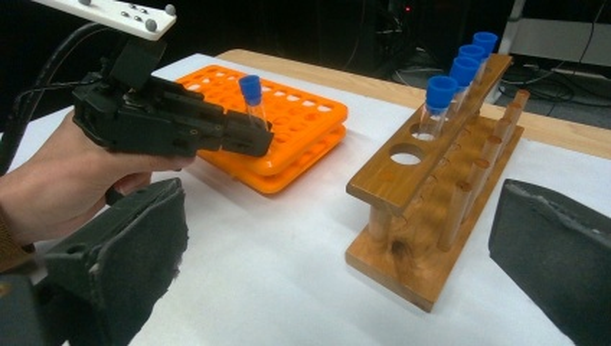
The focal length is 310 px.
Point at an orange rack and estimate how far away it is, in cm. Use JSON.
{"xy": [306, 117], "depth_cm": 32.3}
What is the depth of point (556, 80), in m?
1.669
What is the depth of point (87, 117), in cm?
20.6
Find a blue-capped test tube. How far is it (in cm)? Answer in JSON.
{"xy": [441, 85], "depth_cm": 19.2}
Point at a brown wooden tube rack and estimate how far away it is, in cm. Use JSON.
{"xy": [404, 251], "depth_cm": 22.7}
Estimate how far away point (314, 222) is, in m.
0.275
